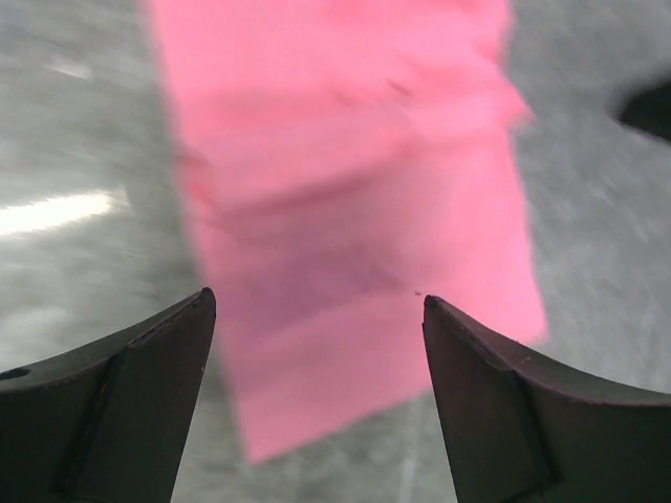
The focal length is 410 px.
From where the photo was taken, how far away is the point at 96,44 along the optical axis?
0.183m

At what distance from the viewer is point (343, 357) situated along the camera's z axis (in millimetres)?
240

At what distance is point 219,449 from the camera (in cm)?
21.6

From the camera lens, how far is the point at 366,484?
0.252 m

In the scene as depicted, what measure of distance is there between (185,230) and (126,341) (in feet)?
0.373

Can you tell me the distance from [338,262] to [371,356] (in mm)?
62

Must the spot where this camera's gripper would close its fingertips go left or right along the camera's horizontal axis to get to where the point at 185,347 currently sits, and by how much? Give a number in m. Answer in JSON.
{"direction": "left", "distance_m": 0.038}

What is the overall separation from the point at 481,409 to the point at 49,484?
84mm

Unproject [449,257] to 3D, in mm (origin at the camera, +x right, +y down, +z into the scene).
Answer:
(74, 2, 264)

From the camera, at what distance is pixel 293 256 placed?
225 mm

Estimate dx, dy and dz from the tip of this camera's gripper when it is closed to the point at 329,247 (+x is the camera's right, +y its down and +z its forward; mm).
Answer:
(3, -21, 83)

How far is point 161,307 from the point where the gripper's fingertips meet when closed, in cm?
9.5

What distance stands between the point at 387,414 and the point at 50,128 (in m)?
0.234

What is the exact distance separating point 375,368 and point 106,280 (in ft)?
0.509

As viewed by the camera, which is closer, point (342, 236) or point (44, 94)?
point (44, 94)

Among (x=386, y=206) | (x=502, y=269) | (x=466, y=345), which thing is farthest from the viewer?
(x=502, y=269)

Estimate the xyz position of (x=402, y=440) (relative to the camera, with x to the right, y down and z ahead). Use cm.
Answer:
(4.3, 11.9, 26.0)

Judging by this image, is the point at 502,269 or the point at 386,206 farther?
the point at 502,269

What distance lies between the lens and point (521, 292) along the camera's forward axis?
29.1cm

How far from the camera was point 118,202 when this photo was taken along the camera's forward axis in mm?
191

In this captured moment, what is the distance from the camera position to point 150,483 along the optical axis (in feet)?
0.328

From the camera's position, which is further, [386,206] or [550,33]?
[550,33]

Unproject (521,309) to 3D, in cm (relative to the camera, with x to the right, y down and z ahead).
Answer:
(13.4, 4.0, 29.2)

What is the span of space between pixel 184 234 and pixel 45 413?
0.146 metres

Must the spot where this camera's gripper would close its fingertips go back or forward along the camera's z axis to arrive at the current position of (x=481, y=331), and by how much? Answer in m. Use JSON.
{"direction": "back", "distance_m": 0.042}

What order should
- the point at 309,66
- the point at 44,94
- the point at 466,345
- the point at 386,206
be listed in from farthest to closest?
the point at 386,206 > the point at 309,66 > the point at 44,94 > the point at 466,345

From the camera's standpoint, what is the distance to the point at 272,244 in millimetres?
220
